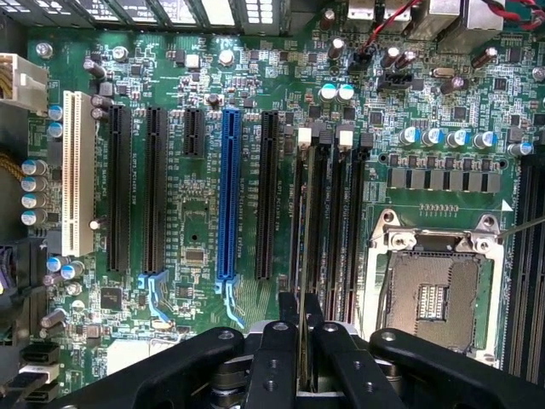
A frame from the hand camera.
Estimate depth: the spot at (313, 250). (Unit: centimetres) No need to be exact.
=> The camera is 19 centimetres from the spot at (313, 250).
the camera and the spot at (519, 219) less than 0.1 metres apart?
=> No.
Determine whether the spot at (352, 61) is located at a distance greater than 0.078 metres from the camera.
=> Yes.
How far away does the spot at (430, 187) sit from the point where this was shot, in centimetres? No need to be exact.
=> Roughly 18 centimetres.
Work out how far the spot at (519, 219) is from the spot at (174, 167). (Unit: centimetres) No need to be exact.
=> That's roughly 19 centimetres.
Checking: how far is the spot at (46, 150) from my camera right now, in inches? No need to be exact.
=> The camera is 7 inches from the spot at (46, 150).
